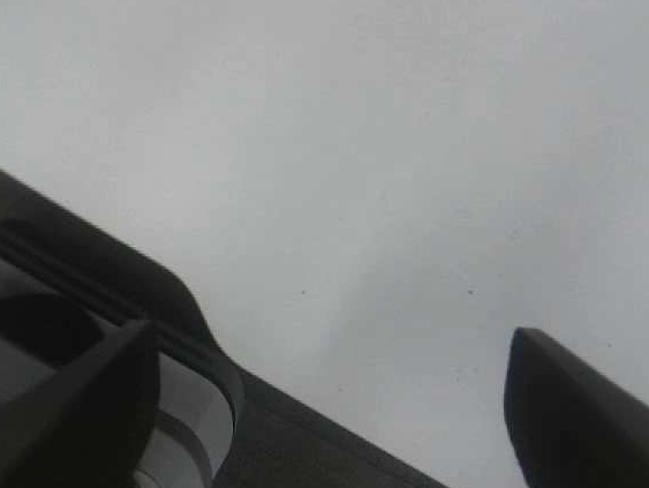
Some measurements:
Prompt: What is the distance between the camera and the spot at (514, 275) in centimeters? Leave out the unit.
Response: 30.7

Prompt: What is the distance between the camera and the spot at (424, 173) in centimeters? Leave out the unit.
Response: 30.5

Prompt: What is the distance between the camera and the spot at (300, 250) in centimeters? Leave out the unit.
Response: 30.5

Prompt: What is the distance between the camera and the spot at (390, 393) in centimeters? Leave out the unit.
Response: 30.7

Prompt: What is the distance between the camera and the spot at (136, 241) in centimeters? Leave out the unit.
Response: 30.6

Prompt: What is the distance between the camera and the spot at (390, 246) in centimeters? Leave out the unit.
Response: 30.5

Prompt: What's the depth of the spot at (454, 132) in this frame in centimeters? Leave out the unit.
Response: 30.5

